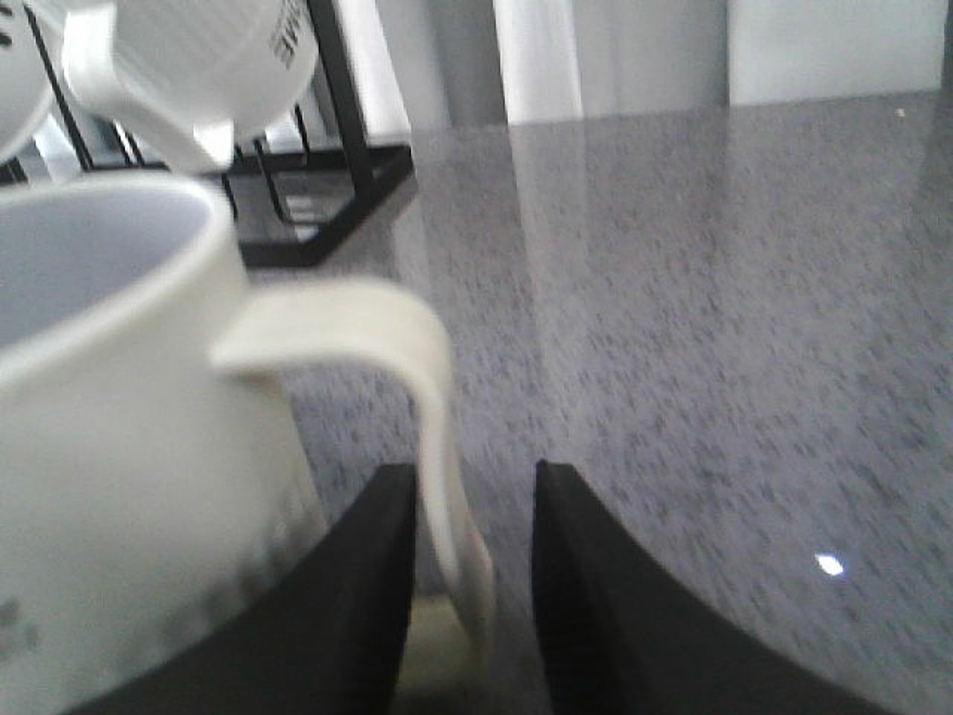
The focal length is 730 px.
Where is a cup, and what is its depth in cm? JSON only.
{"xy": [194, 75], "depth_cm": 27.9}
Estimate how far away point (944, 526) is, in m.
0.15
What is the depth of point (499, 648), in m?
0.14
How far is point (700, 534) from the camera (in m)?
0.16
